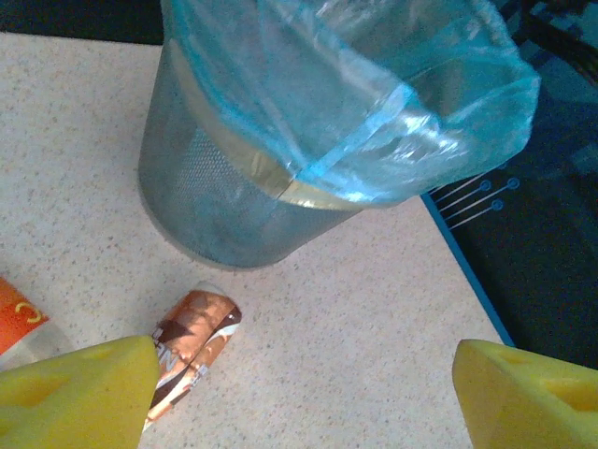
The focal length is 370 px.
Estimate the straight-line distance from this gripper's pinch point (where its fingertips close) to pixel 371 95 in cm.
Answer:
11.4

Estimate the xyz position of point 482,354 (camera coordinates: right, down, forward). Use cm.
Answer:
(4.0, 2.8, 7.9)

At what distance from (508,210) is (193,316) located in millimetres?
519

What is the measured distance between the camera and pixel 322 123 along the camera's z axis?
17.3 centimetres

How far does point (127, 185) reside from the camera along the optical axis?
38.0 centimetres

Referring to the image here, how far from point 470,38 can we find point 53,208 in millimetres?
385

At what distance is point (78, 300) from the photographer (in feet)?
1.027

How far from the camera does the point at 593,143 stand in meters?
0.482

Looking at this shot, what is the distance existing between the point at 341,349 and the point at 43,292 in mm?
307

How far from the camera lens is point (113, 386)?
0.242 ft

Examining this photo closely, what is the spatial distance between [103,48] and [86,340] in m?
0.344

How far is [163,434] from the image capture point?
0.303 metres

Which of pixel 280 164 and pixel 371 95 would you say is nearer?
pixel 371 95

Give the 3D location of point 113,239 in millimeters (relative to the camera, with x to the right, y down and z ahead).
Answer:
(-179, 15, 350)

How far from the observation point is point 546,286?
22.16 inches

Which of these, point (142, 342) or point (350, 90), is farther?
point (350, 90)

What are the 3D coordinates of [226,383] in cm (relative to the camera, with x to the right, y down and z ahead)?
(-6.9, 15.2, 34.7)

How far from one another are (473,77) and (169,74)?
0.216m

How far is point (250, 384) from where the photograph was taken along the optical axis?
0.357 m

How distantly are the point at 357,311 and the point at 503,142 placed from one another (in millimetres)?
301

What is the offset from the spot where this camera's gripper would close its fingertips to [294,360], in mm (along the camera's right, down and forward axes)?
(-6, 113, 299)

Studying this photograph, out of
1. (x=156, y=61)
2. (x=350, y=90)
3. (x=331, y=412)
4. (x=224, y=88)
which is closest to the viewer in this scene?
(x=350, y=90)

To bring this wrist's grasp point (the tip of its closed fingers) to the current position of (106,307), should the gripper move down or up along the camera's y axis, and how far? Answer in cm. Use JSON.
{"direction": "down", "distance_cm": 4.0}

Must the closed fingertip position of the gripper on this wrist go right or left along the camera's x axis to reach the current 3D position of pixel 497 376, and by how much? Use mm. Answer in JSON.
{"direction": "right", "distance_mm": 39}

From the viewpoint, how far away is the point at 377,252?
0.532 m

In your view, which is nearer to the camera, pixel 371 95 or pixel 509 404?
pixel 509 404

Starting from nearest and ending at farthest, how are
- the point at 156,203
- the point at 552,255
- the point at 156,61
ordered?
the point at 156,203 < the point at 156,61 < the point at 552,255
